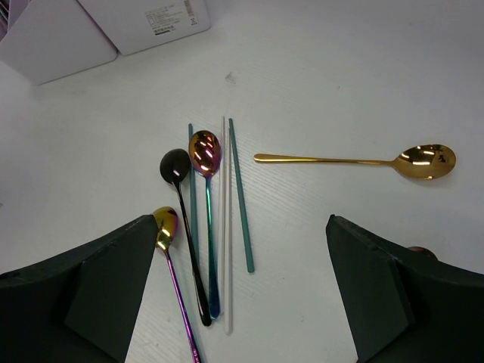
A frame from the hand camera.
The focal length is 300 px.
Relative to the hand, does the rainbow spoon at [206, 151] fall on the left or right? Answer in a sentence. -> To reach the rainbow spoon at [206, 151], the hand has to go left.
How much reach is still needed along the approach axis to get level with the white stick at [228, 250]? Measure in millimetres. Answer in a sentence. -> The remaining forward travel before the fingers are even with the white stick at [228, 250] is 72 millimetres.
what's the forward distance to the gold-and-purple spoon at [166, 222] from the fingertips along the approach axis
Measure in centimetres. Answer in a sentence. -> Along the tool axis, the gold-and-purple spoon at [166, 222] sits beyond the tool tip by 9.8 centimetres.
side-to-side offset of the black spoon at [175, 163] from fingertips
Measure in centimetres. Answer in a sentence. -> To line the gripper up with the black spoon at [175, 163], it needs to move 7.7 centimetres left.
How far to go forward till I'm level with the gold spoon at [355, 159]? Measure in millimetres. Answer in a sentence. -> Along where the gripper points, the separation between its tips and the gold spoon at [355, 159] is 155 millimetres.
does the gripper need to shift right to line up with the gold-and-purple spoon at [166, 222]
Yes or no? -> no
